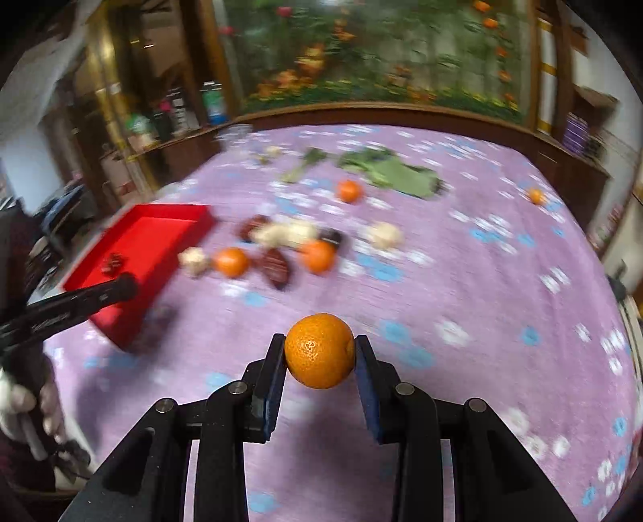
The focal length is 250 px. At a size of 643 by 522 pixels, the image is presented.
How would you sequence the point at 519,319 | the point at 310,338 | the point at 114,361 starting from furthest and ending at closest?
the point at 114,361 > the point at 519,319 > the point at 310,338

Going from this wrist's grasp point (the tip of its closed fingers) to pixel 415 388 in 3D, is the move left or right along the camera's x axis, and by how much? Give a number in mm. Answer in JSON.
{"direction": "right", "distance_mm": 32}

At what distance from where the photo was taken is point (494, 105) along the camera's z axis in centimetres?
80.2

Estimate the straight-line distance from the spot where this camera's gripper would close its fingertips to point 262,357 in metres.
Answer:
0.087

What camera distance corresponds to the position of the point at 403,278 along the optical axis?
23.4cm

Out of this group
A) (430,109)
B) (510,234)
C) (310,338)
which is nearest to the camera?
(310,338)

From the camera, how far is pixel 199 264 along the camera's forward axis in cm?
26.4

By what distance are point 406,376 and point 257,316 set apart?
141 millimetres

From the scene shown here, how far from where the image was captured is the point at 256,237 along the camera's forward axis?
27.6cm

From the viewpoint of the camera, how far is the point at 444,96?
0.900 meters

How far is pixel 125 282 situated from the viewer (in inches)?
6.76

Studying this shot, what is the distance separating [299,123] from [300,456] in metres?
1.469

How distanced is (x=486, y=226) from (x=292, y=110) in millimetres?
1287

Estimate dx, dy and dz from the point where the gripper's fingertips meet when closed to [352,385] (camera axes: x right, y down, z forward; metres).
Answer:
(0.025, 0.044, 0.042)

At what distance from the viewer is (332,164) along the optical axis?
17.26 inches

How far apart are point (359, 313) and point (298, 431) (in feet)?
0.367

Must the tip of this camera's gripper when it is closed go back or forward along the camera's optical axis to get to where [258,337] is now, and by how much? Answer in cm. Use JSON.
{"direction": "forward", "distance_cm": 8.0}

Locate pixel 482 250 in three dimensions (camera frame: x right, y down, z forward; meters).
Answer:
(0.194, -0.031, 0.242)

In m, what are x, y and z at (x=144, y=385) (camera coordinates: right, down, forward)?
(-0.171, 0.107, 0.183)

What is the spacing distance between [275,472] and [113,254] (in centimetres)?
38.8

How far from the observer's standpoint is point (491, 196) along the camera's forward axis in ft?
1.033

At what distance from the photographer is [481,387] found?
0.486 feet

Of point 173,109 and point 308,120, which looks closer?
point 308,120

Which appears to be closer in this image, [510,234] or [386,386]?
[386,386]

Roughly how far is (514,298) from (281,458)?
0.838 feet

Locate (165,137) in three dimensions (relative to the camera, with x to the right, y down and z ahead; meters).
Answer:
(-1.082, -0.995, 1.304)

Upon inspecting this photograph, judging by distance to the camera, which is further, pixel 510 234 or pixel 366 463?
pixel 510 234
